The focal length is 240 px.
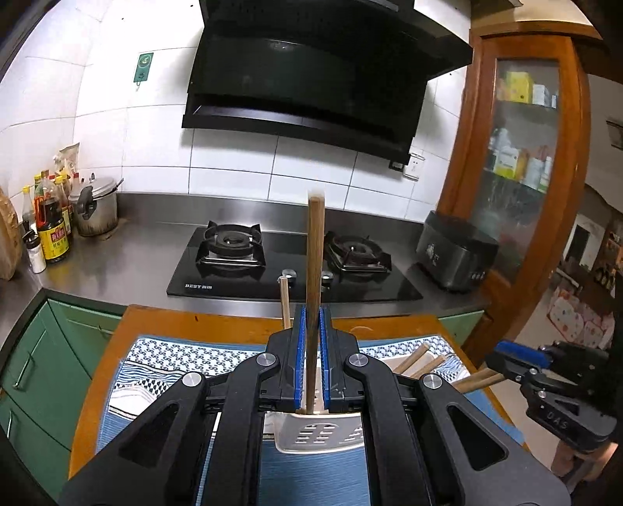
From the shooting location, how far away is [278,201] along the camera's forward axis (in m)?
0.929

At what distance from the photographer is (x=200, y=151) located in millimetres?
779

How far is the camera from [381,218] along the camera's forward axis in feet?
3.479

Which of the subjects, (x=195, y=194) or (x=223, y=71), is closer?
(x=223, y=71)

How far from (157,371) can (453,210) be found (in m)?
1.287

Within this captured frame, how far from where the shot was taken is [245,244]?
27.99 inches

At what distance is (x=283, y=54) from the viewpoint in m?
0.601

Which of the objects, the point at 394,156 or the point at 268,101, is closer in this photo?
the point at 268,101

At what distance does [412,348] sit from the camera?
45.3 centimetres

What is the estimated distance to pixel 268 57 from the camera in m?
0.596

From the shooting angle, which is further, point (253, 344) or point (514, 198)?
point (514, 198)

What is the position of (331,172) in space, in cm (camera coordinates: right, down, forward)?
(7.1, -32.0, 93.8)

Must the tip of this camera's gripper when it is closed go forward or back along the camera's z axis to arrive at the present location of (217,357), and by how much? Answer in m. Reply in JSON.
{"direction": "forward", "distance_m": 0.224}

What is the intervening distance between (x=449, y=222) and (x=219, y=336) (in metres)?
0.833

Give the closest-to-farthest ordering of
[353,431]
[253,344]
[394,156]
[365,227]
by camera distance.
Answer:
[353,431], [253,344], [394,156], [365,227]

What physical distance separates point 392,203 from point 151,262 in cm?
100.2

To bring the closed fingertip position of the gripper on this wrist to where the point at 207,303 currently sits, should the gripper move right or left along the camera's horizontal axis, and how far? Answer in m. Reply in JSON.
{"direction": "left", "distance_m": 0.246}

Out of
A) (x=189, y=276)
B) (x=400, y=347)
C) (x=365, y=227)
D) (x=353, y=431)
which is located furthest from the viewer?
(x=365, y=227)

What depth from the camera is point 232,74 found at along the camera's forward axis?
0.601 metres

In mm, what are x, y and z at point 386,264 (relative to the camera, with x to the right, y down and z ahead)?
(253, 43, 819)

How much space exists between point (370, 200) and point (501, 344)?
93.1 centimetres

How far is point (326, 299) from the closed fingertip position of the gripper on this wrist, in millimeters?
503

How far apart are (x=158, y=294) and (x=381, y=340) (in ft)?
1.729

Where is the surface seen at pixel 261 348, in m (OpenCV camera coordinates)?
(-0.096, 0.176, 0.406)

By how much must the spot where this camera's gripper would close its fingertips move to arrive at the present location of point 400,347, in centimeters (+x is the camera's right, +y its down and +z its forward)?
(18.0, 16.7, 32.2)

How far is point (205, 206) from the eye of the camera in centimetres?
85.5

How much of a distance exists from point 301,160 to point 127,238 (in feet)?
2.369
